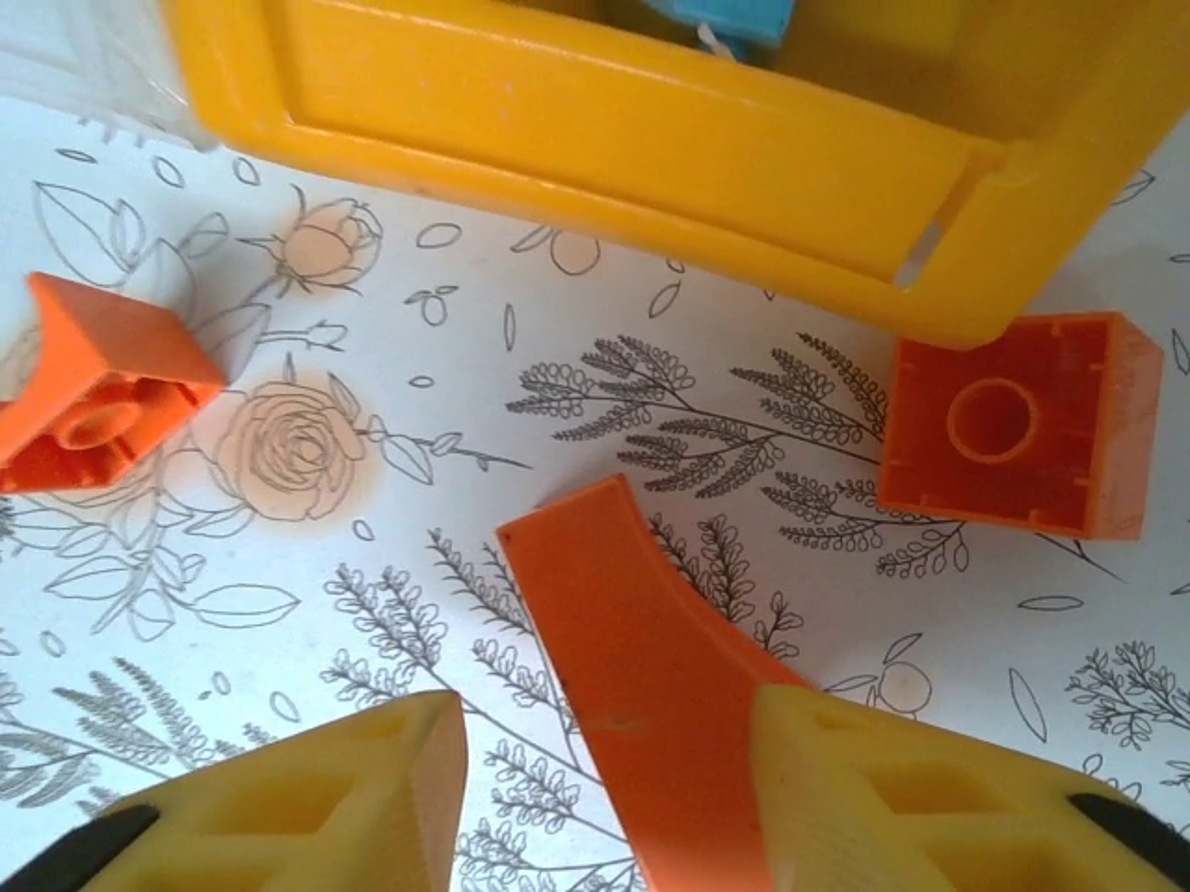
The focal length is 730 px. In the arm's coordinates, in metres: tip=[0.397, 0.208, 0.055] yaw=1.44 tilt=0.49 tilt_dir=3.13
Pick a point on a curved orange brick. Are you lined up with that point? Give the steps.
Curved orange brick: at (633, 669)
Going straight down, the gripper lands at: (610, 717)
Gap right in the picture ≈ 0.002 m
Gap up in the picture ≈ 0.005 m
Picture right, in the arm's axes = (cos(yaw), sin(yaw)) = (cos(1.44), sin(1.44)) = (0.130, 0.991)
Picture up, in the arm's axes = (-sin(yaw), cos(yaw)) = (-0.991, 0.130)
Move = gap right * picture right + gap up * picture up = 0.002 * (0.130, 0.991) + 0.005 * (-0.991, 0.130) = (-0.005, 0.003) m
Target = tip + move = (0.397, 0.208) + (-0.005, 0.003) = (0.392, 0.211) m
Distance to move = sqrt((-0.005)^2 + 0.003^2) = 0.006 m
Lined up (within 0.02 m)? 0.006 < 0.02, so yes
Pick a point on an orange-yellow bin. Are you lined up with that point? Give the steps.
Orange-yellow bin: at (614, 112)
Going straight down, the gripper lands at: (610, 717)
Gap right in the picture ≈ 0.002 m
Gap up in the picture ≈ 0.078 m
Picture right, in the arm's axes = (cos(yaw), sin(yaw)) = (cos(1.44), sin(1.44)) = (0.130, 0.991)
Picture up, in the arm's axes = (-sin(yaw), cos(yaw)) = (-0.991, 0.130)
Move = gap right * picture right + gap up * picture up = 0.002 * (0.130, 0.991) + 0.078 * (-0.991, 0.130) = (-0.077, 0.012) m
Target = tip + move = (0.397, 0.208) + (-0.077, 0.012) = (0.320, 0.220) m
Distance to move = sqrt((-0.077)^2 + 0.012^2) = 0.078 m
Lined up (within 0.02 m)? 0.078 >= 0.02, so no
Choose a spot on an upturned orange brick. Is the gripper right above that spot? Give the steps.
Upturned orange brick: at (1014, 428)
Going straight down, the gripper lands at: (610, 717)
Gap right in the picture ≈ 0.061 m
Gap up in the picture ≈ 0.037 m
Picture right, in the arm's axes = (cos(yaw), sin(yaw)) = (cos(1.44), sin(1.44)) = (0.130, 0.991)
Picture up, in the arm's axes = (-sin(yaw), cos(yaw)) = (-0.991, 0.130)
Move = gap right * picture right + gap up * picture up = 0.061 * (0.130, 0.991) + 0.037 * (-0.991, 0.130) = (-0.029, 0.065) m
Target = tip + move = (0.397, 0.208) + (-0.029, 0.065) = (0.368, 0.273) m
Distance to move = sqrt((-0.029)^2 + 0.065^2) = 0.071 m
Lined up (within 0.02 m)? 0.071 >= 0.02, so no
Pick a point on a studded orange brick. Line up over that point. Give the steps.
Studded orange brick: at (93, 381)
Going straight down, the gripper lands at: (610, 717)
Gap right in the picture ≈ -0.076 m
Gap up in the picture ≈ 0.047 m
Picture right, in the arm's axes = (cos(yaw), sin(yaw)) = (cos(1.44), sin(1.44)) = (0.130, 0.991)
Picture up, in the arm's axes = (-sin(yaw), cos(yaw)) = (-0.991, 0.130)
Move = gap right * picture right + gap up * picture up = -0.076 * (0.130, 0.991) + 0.047 * (-0.991, 0.130) = (-0.056, -0.069) m
Target = tip + move = (0.397, 0.208) + (-0.056, -0.069) = (0.341, 0.139) m
Distance to move = sqrt((-0.056)^2 + (-0.069)^2) = 0.089 m
Lined up already (within 0.02 m)? 0.089 >= 0.02, so no
